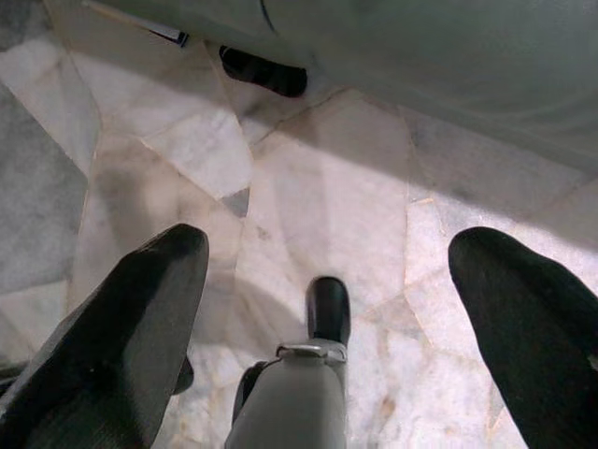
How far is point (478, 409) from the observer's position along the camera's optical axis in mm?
611

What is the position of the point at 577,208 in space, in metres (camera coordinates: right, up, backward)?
(0.439, 0.013, -0.600)

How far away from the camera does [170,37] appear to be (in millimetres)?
691

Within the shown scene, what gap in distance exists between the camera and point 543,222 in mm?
605

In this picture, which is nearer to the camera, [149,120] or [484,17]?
[484,17]

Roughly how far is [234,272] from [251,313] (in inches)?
3.10

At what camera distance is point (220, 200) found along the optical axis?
682 mm

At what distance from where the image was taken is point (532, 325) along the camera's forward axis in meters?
0.07

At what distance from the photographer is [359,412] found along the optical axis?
639 millimetres

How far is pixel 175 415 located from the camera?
68.0 cm

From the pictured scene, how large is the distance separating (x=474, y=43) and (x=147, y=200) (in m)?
0.62

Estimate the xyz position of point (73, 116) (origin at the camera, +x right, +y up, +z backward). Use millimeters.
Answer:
(-438, 193, -729)

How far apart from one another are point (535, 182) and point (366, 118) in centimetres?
29.1

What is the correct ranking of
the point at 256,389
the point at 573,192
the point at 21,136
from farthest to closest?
the point at 21,136 > the point at 573,192 > the point at 256,389

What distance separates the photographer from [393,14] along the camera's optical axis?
231mm

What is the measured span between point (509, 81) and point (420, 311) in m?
0.46

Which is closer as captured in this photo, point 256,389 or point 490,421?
point 256,389

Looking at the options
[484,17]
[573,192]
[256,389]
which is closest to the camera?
[484,17]

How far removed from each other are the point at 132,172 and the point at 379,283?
19.47 inches

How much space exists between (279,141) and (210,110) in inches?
5.60

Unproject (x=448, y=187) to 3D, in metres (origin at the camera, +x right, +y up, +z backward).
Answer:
(0.245, 0.048, -0.625)

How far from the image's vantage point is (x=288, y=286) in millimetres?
659

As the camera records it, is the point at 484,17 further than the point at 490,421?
No
